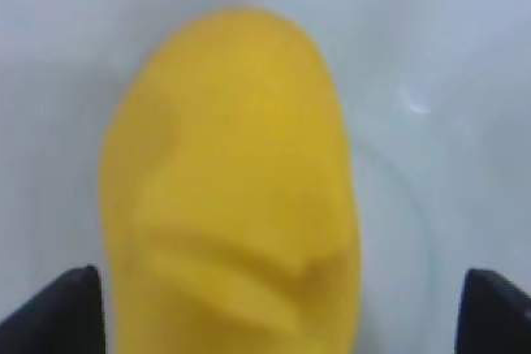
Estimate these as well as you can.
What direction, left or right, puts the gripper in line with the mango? Left
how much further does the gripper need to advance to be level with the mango About 0.9 inches
